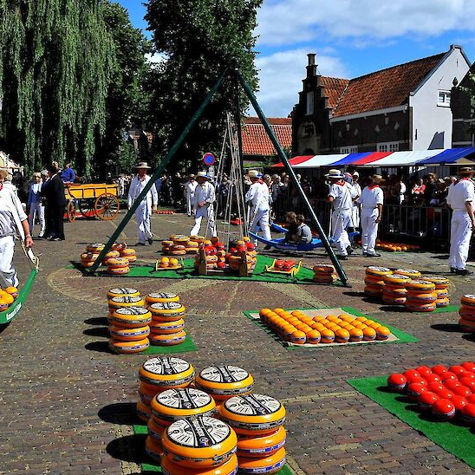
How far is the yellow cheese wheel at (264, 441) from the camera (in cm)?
402.0
